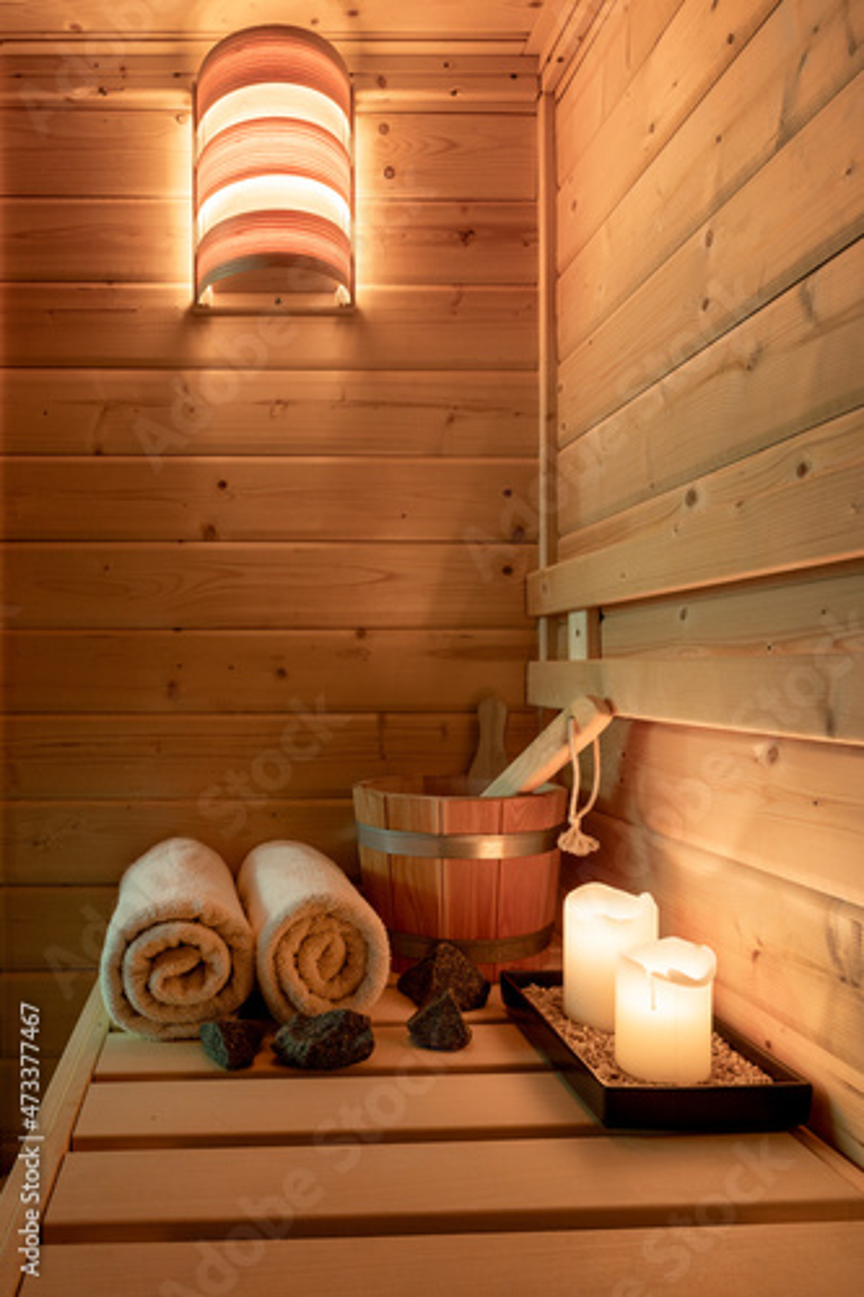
distance from camera to the hanging rope?

1.48 m from the camera.

farther from camera: the wooden bucket or the white pillar candle at (x=665, y=1012)?

The wooden bucket lies farther out.

How far away does the rolled white towel at (x=177, y=942) sit from the point where this was shot?

Maybe 1.34 m.

What depth does the camera see the surface at (x=195, y=776) at?

Depth: 1.77 m.

How far from the camera would you say the wall lamp is?

About 1.65 m from the camera.

how far away is the black rectangular tray from the camera in this shot

Approximately 1.14 m.

Is the surface at (x=125, y=297) or the surface at (x=543, y=826) the nearer one?

The closer one is the surface at (x=543, y=826).

Measure the wooden bucket at (x=460, y=867) to the rolled white towel at (x=177, y=942), straight line.

Looks like 0.30 m.

